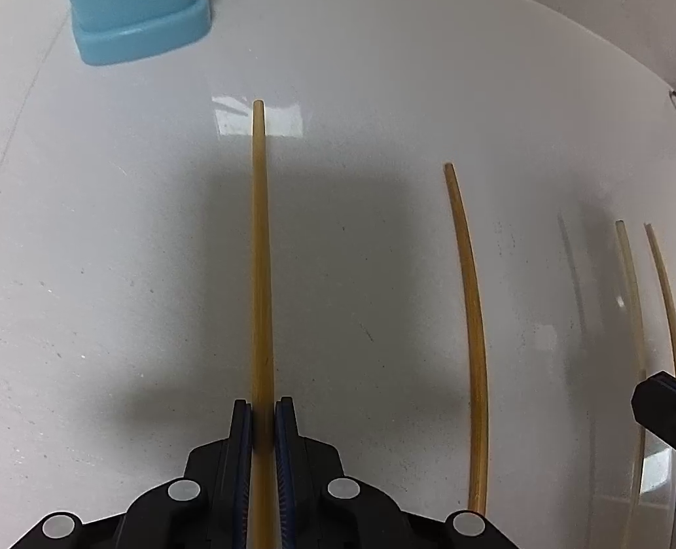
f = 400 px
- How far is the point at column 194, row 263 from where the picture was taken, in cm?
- 17.1 centimetres
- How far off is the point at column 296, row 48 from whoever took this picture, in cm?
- 23.8 centimetres
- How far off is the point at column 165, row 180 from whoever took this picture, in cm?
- 18.3 centimetres
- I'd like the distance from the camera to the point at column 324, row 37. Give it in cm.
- 24.9 centimetres
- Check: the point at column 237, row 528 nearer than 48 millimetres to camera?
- no
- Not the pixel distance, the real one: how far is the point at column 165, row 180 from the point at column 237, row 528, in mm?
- 165 millimetres
